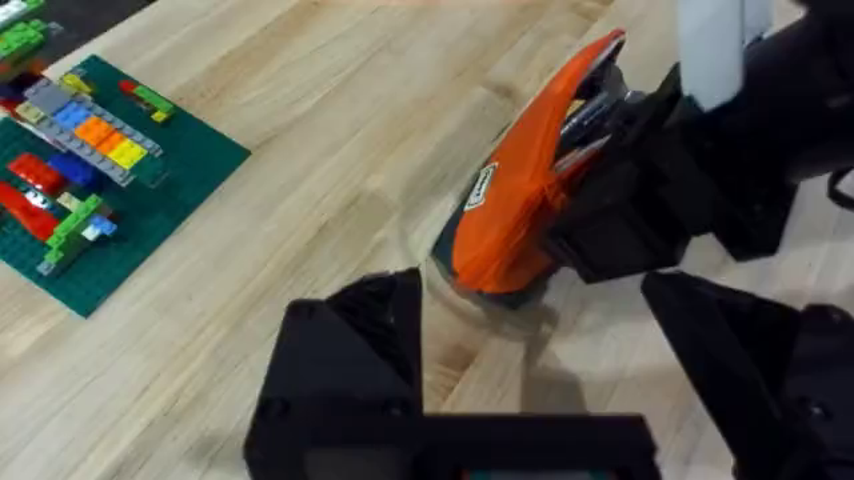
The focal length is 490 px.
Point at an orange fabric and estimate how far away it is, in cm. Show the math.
Location: (499, 258)
Edge pixels: (487, 293), (566, 64)
Size in the image = sqrt((566 - 487)**2 + (293 - 64)**2) = 242 px
Physical size ~ 16.2 cm
Depth = focal length * physical size / size in the image = 490 * 16.2 / 242 = 32.8 cm
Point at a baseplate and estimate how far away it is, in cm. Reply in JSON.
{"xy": [203, 155], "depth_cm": 37.2}
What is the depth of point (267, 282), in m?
0.339
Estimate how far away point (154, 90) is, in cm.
39.3
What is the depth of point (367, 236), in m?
0.364
